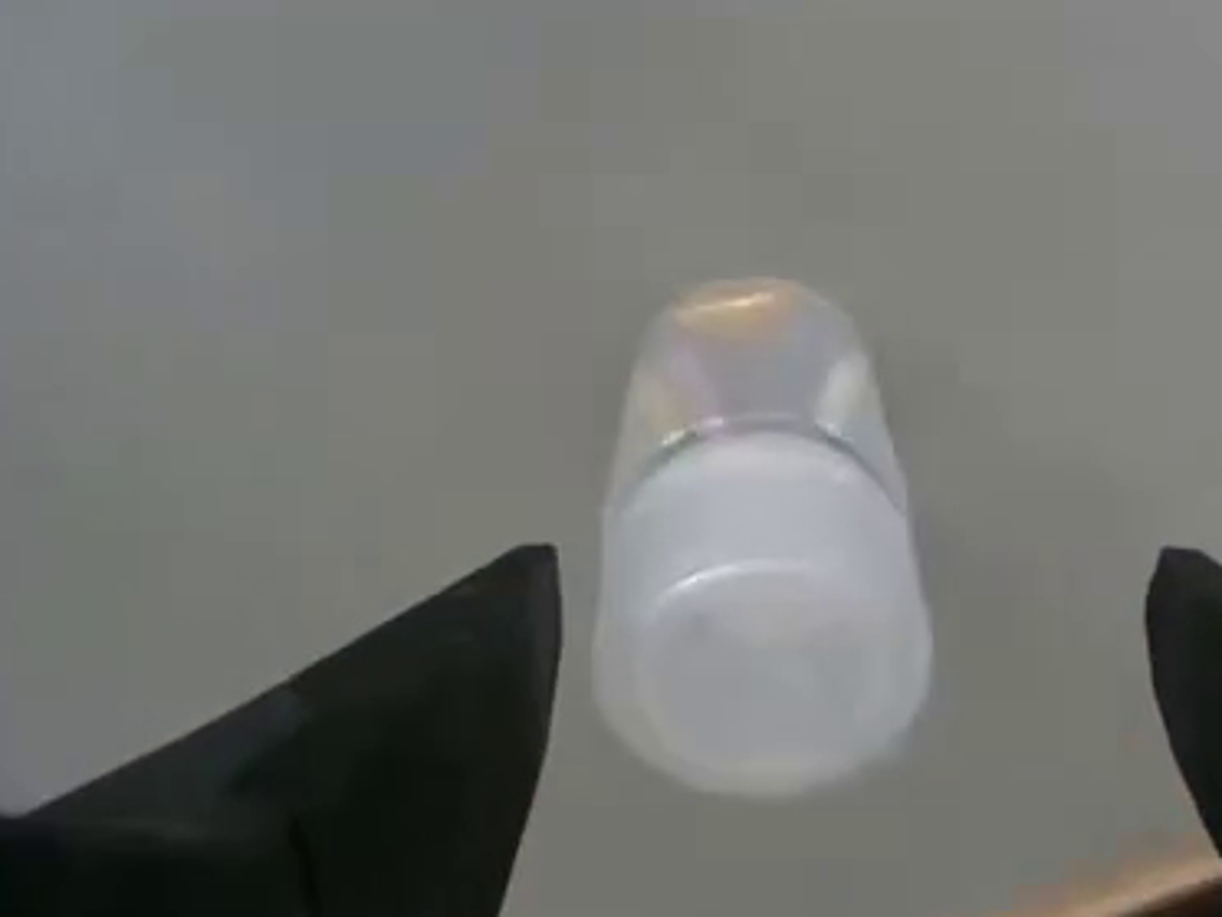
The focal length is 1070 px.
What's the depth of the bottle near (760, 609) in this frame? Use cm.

It's roughly 9.8 centimeters from the lens.

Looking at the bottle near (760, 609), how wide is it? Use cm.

Best guess: 3.0 centimeters.

